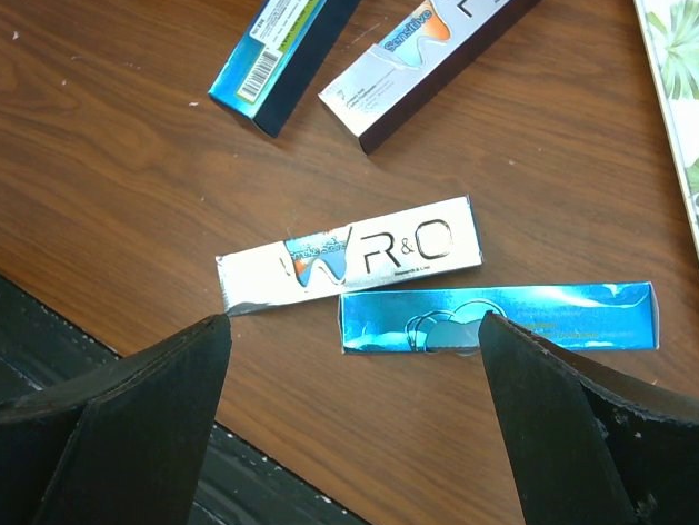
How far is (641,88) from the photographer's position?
300 mm

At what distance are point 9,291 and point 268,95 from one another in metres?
0.319

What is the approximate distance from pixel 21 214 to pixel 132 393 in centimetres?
44.4

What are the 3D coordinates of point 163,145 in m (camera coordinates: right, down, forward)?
(-0.167, -0.105, 0.395)

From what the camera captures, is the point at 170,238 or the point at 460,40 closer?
the point at 460,40

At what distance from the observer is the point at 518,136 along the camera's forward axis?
1.045ft

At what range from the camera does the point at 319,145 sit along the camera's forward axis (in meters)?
0.357

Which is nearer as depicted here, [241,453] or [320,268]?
[320,268]

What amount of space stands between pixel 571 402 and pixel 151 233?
1.242ft

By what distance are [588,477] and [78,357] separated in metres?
0.425

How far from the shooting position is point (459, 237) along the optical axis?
282 mm

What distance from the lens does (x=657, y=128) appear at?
29.5 centimetres

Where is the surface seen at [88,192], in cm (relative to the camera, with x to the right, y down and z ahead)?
(-24.4, -6.5, 41.0)

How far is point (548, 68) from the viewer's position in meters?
0.318

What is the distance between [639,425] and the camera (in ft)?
0.205

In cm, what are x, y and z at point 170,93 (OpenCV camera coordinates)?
(-16.2, -15.3, 39.9)

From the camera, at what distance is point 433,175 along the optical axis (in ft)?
1.087

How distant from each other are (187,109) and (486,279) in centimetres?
29.6

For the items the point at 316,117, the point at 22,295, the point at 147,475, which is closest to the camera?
the point at 147,475

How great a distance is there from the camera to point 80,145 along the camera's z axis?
41.9cm

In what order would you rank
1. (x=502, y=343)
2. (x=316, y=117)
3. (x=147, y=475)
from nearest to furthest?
(x=147, y=475), (x=502, y=343), (x=316, y=117)

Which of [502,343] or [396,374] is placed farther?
[396,374]

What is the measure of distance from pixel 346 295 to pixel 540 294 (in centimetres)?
12.1
